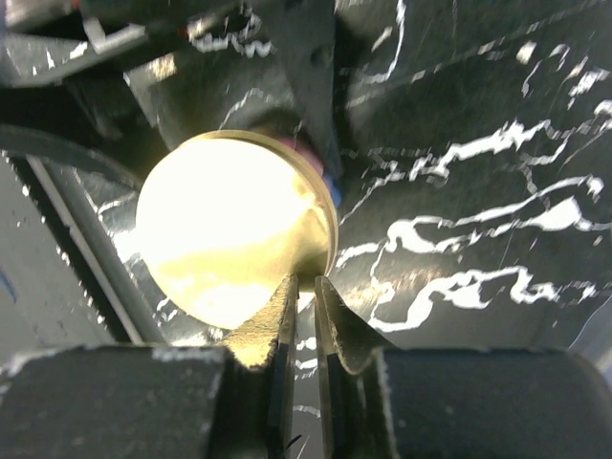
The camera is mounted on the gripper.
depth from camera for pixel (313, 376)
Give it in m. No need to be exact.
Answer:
Approx. 0.25 m.
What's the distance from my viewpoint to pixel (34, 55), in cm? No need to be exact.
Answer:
Approx. 22 cm.
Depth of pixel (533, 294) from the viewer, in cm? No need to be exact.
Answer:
Approx. 20 cm.
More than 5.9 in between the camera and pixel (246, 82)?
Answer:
Yes.
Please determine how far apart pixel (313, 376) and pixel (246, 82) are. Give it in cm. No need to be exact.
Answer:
Approx. 19 cm.
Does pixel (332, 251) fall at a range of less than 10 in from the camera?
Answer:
Yes.
